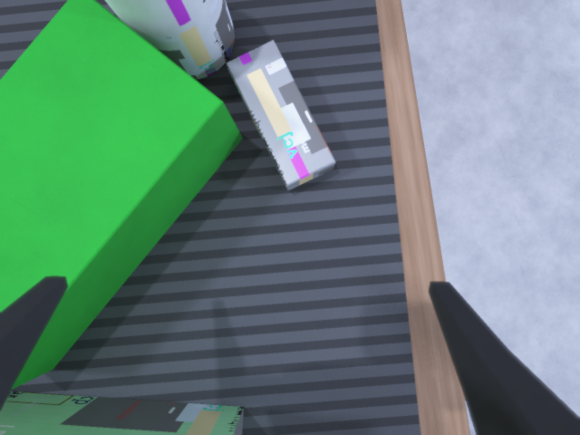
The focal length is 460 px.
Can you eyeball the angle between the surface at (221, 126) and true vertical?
about 0°
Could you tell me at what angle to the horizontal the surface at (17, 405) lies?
about 90°
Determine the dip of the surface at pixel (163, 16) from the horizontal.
about 90°
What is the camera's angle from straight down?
about 4°
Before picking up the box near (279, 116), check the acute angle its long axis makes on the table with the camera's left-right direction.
about 64°
